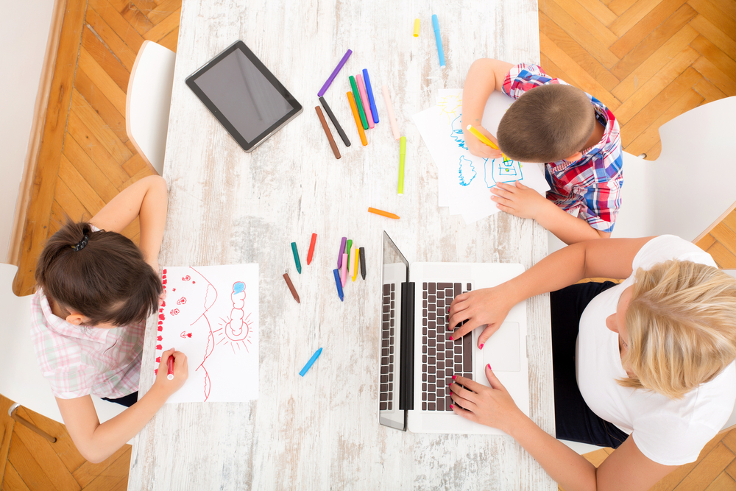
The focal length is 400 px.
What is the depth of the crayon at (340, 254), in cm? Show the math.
Edge pixels: (344, 236), (338, 268)
Real span ≈ 7.5 cm
Span in the image = sqrt((344 - 338)^2 + (268 - 236)^2) = 33 px
Depth = focal length * real span / span in the image = 400 * 7.5 / 33 = 90.9 cm
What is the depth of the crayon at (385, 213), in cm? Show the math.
Edge pixels: (368, 209), (399, 218)
Real span ≈ 7.9 cm
Span in the image = sqrt((399 - 368)^2 + (218 - 209)^2) = 32 px
Depth = focal length * real span / span in the image = 400 * 7.9 / 32 = 98.8 cm
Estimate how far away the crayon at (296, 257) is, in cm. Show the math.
Edge pixels: (293, 242), (300, 273)
Real span ≈ 7.7 cm
Span in the image = sqrt((300 - 293)^2 + (273 - 242)^2) = 32 px
Depth = focal length * real span / span in the image = 400 * 7.7 / 32 = 96.2 cm
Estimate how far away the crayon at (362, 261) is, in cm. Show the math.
Edge pixels: (361, 247), (364, 279)
Real span ≈ 7.6 cm
Span in the image = sqrt((364 - 361)^2 + (279 - 247)^2) = 32 px
Depth = focal length * real span / span in the image = 400 * 7.6 / 32 = 95.0 cm
